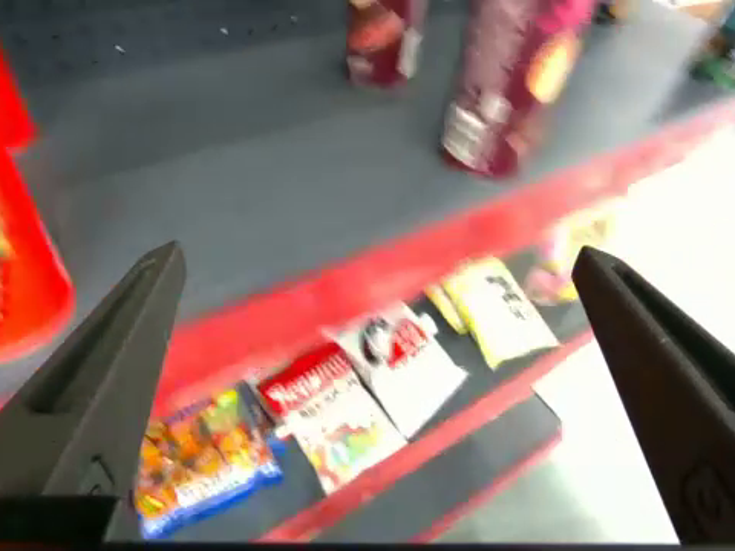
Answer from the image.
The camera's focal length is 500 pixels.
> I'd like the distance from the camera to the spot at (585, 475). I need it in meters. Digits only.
1.233
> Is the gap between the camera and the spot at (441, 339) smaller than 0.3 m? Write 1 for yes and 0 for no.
0
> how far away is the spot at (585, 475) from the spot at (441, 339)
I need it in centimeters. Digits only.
73.9
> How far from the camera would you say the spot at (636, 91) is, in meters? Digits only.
0.483
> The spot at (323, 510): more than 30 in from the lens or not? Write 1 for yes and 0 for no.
0
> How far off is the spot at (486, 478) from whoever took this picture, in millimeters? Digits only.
1061
